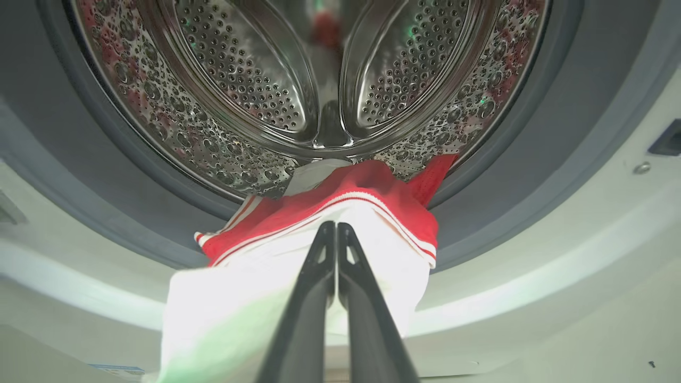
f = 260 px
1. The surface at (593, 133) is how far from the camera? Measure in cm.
12.8 cm
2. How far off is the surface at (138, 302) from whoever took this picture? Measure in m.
0.224 m
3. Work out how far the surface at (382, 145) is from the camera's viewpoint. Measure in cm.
50.3 cm
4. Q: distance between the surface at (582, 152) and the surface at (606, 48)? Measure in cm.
5.1 cm
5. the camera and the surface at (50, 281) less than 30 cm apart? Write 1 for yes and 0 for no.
1
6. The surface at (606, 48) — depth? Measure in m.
0.115 m
